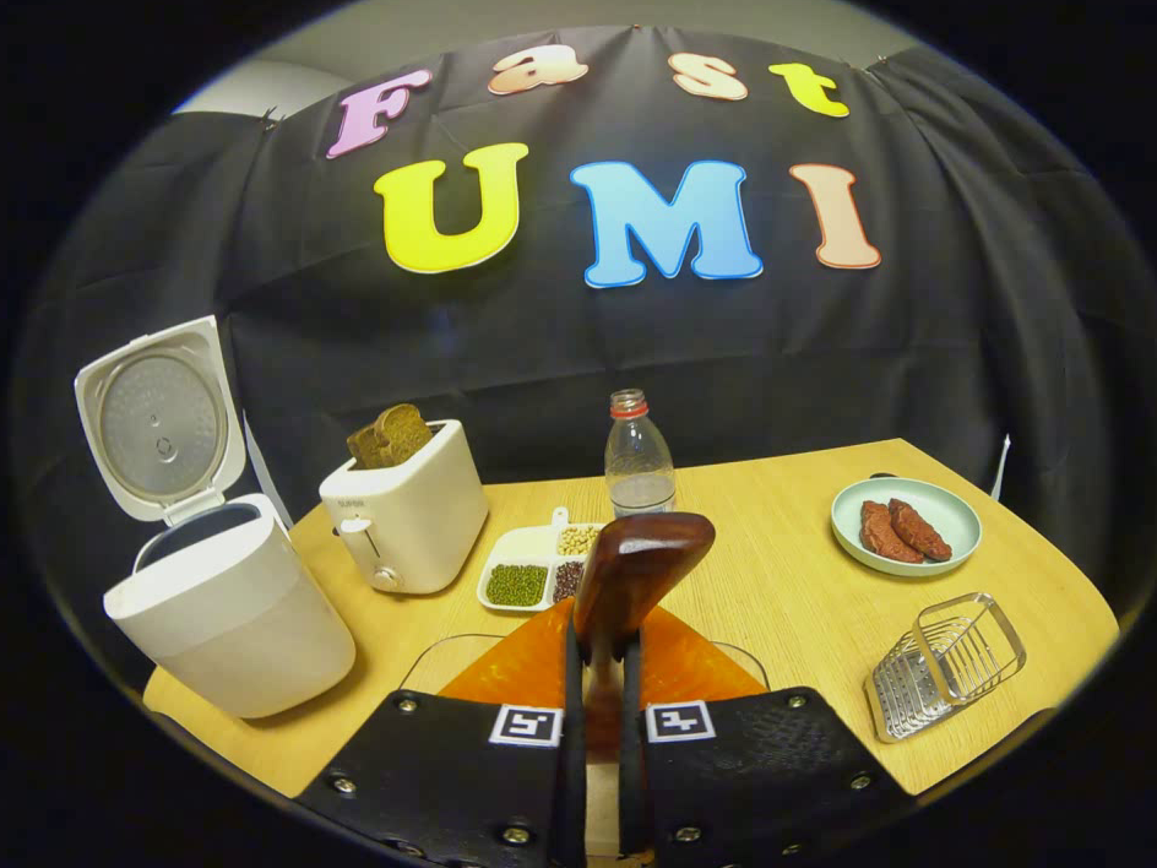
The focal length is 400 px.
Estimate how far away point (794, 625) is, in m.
0.300
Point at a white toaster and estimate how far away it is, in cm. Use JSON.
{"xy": [407, 510], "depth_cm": 36.2}
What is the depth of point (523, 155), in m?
0.602
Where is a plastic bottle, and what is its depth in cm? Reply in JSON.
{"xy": [641, 486], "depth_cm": 34.5}
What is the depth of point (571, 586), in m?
0.401
